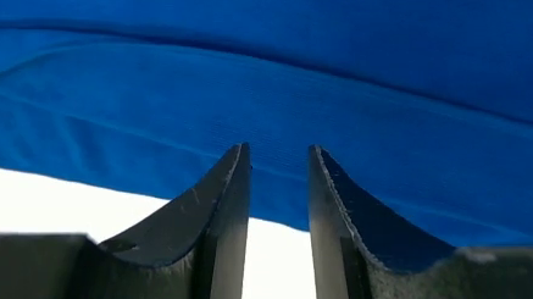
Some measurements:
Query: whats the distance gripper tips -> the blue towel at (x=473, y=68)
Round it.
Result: 7 cm
